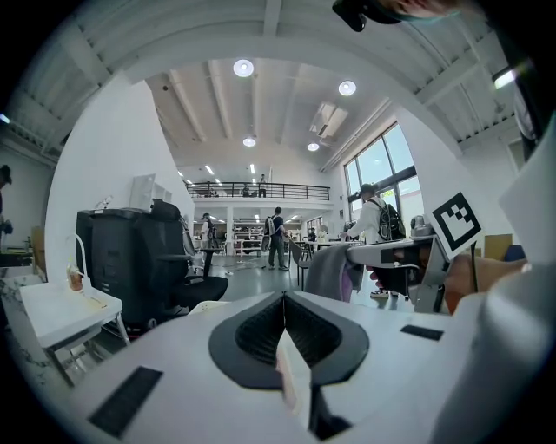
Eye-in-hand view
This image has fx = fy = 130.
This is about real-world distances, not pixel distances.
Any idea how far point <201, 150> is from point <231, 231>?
4.63 meters
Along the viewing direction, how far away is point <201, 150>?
I'd estimate 5.73 meters.
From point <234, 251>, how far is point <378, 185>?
Best guess: 6.43 meters.
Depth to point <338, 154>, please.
Point <338, 154> sits about 5.20 meters away.
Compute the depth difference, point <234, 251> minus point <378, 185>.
Looks like 1.93 meters.
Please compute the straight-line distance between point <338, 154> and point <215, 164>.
The distance is about 6.03 meters.
